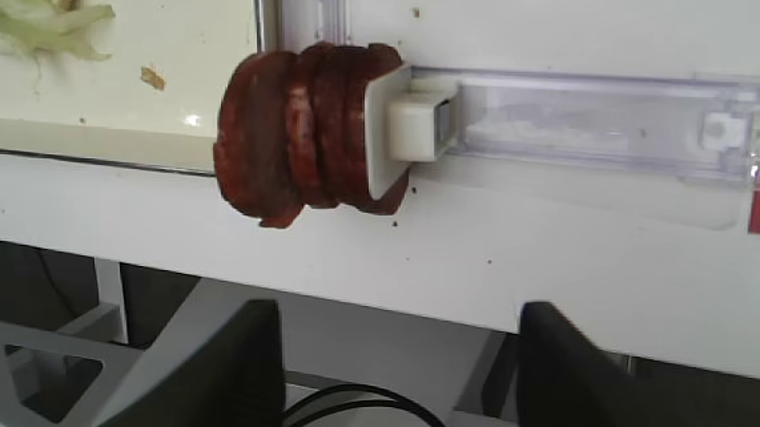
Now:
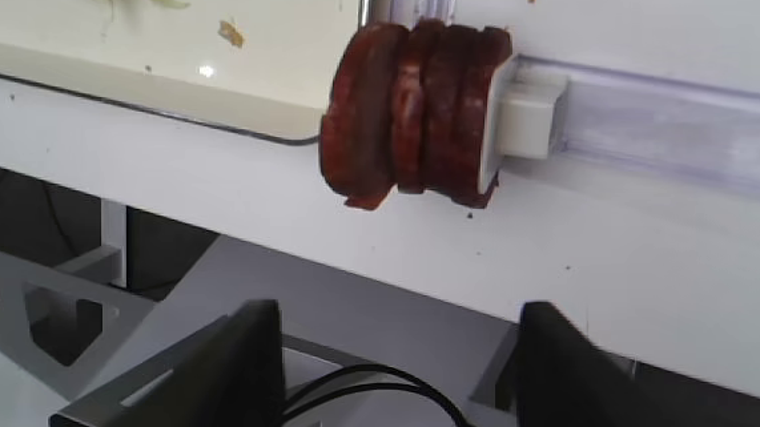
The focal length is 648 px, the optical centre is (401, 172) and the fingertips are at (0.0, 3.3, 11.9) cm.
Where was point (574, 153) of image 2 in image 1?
[476, 153]
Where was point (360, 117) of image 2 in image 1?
[252, 141]
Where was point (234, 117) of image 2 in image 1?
[163, 158]
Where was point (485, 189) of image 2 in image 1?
[380, 195]
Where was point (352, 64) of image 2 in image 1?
[235, 92]
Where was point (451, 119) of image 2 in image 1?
[341, 132]
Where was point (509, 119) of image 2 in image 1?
[394, 126]
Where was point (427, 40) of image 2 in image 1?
[314, 62]
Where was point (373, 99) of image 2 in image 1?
[264, 122]
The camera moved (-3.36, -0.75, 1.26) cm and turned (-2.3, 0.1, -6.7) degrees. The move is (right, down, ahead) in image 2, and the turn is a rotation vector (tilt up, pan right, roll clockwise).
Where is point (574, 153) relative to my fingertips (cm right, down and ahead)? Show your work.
Same point in image 1: (476, 153)
Lens distortion: small
With the camera's turn undone = (476, 153) rotated by (2.3, -0.1, 6.7) degrees = (478, 136)
Parallax in x = 478 - 574 = -96 px
Pixels from centre = 478 - 401 = 77 px
Depth = (focal length * move right - pixels from centre * move ahead) / parallax = (648 * (-3.36) - 77 * 1.26) / (-96) = (-2177.28 - 97.02) / (-96) = -2274.3 / (-96) = 23.7 cm
Right of the camera = (x - centre x) * depth / focal length = (574 - 401) * 23.7 / 648 = 6.3 cm
Down from the camera = (y - centre y) * depth / focal length = (153 - 172) * 23.7 / 648 = -0.7 cm
Offset = (right, down, depth) - fingertips = (6.3, -0.7, 23.7) - (0.0, 3.3, 11.9) = (6.3, -4.0, 11.8) cm
Is that point where the fingertips would close? no
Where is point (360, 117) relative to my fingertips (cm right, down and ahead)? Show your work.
Same point in image 1: (252, 141)
Lens distortion: small
With the camera's turn undone = (252, 141) rotated by (2.3, -0.1, 6.7) degrees = (256, 98)
Parallax in x = 256 - 360 = -104 px
Pixels from centre = 256 - 401 = -145 px
Depth = (focal length * move right - pixels from centre * move ahead) / parallax = (648 * (-3.36) - (-145) * 1.26) / (-104) = (-2177.28 - (-182.7)) / (-104) = -1994.58 / (-104) = 19.2 cm
Right of the camera = (x - centre x) * depth / focal length = (360 - 401) * 19.2 / 648 = -1.2 cm
Down from the camera = (y - centre y) * depth / focal length = (117 - 172) * 19.2 / 648 = -1.6 cm
Offset = (right, down, depth) - fingertips = (-1.2, -1.6, 19.2) - (0.0, 3.3, 11.9) = (-1.2, -4.9, 7.3) cm
Is that point where the fingertips would close? no
